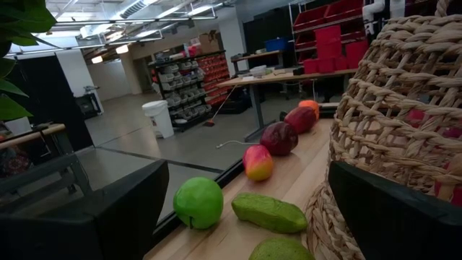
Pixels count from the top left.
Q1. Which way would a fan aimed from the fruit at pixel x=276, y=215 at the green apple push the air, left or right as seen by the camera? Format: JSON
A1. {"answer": "left"}

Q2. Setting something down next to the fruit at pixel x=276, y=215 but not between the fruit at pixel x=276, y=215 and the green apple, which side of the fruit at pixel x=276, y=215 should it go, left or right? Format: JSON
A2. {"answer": "right"}

